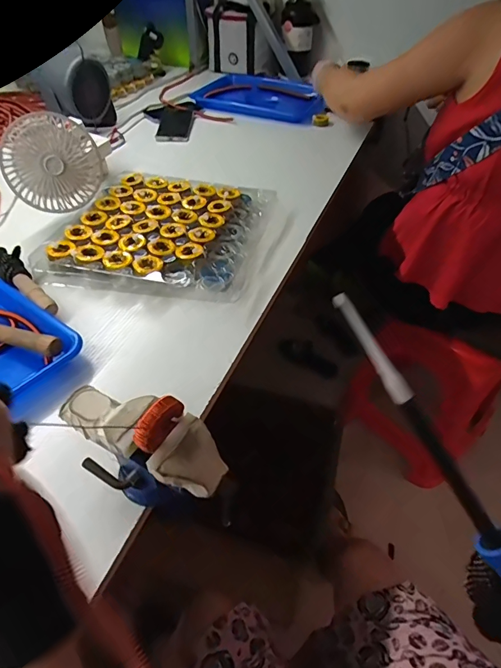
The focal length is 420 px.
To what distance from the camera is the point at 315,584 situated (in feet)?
2.70

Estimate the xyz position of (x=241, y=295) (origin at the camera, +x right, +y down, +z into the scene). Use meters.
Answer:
(-0.012, -0.055, 0.598)

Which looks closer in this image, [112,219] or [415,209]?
[112,219]

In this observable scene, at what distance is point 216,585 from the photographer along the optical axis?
31.52 inches

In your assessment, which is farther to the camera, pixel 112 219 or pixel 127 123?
pixel 127 123

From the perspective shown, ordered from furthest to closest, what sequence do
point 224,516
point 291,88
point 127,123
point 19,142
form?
point 291,88 → point 127,123 → point 224,516 → point 19,142

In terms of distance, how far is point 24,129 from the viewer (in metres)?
0.64

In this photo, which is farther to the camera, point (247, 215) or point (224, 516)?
point (224, 516)

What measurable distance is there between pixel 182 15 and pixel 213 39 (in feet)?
0.36

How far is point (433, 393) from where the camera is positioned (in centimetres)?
114.0

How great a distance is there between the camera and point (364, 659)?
53.8cm

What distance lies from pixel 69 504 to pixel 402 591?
0.47 m

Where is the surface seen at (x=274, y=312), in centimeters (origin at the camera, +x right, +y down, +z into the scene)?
(8.0, -7.3, 142.2)

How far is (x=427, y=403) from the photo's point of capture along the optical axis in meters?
1.19

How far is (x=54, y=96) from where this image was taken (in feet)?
2.96

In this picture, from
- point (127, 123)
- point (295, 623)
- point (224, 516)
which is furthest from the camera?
point (127, 123)

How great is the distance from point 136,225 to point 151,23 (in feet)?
3.17

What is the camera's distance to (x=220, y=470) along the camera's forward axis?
1.102 ft

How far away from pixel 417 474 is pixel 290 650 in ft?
2.10

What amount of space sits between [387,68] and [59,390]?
856mm

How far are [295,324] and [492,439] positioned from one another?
27.90 inches

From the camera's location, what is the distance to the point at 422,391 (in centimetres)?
115.4

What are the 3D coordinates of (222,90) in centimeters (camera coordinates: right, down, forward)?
(-8.0, -68.3, 118.4)
